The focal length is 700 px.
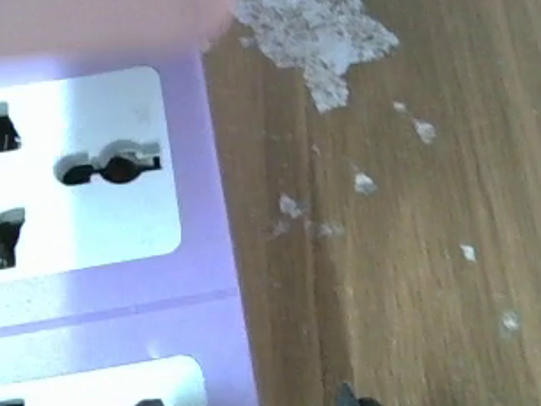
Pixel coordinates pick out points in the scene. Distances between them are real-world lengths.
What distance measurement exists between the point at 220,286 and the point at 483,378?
58 mm

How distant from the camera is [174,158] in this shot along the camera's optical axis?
110mm

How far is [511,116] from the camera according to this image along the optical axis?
5.87 inches

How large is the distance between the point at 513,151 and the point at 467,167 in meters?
0.011

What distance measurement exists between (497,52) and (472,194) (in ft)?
0.114

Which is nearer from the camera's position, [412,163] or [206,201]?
[206,201]

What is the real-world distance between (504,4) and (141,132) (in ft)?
0.309

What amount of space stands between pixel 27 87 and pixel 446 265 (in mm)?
85

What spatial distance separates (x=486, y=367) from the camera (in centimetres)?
13.1

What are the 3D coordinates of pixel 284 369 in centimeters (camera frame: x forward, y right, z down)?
(13.0, 0.3, 3.1)

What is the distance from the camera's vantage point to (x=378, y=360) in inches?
5.16

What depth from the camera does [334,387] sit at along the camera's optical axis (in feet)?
0.425

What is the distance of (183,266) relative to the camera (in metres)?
0.103

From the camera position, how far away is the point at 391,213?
141mm

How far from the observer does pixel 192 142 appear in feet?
0.364

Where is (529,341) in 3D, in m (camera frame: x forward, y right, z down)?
(0.132, 0.049, 0.026)

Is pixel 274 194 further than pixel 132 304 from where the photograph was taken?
Yes

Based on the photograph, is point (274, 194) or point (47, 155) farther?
point (274, 194)

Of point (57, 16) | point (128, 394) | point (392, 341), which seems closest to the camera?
point (57, 16)

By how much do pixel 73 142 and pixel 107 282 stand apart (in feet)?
0.082

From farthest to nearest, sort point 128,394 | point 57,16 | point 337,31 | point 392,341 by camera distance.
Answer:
point 337,31, point 392,341, point 128,394, point 57,16

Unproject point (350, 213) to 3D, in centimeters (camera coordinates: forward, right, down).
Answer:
(14.1, 1.6, 0.2)

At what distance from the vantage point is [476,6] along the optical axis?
159 mm
